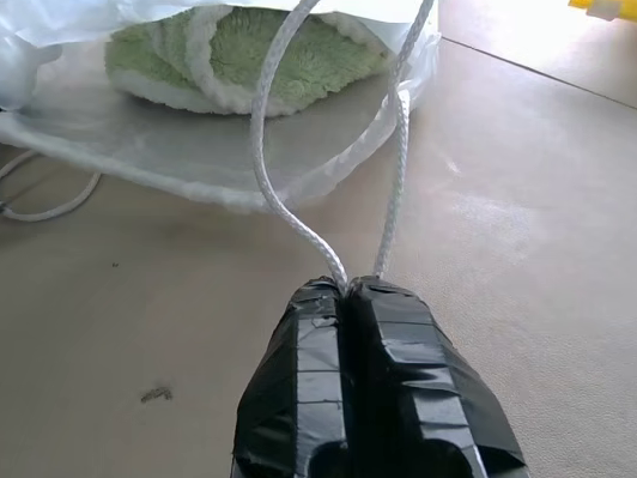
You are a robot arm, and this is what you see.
Distance of point 578,115 from the lens? (Unit: meters) About 0.202 m.
Give me the direct distance from point 224,50 to point 492,206. (Unit: meters) About 0.117 m.
Could you estimate how far point 554,236 is from the camera? (Unit: meters) About 0.157 m.
Camera-to-point 147,440 range? (Unit: meters) About 0.116 m.
distance camera point 224,50
(Unit: meters) About 0.184 m.
What's the distance from my viewpoint to point 25,307? (Unit: meters) About 0.145 m.
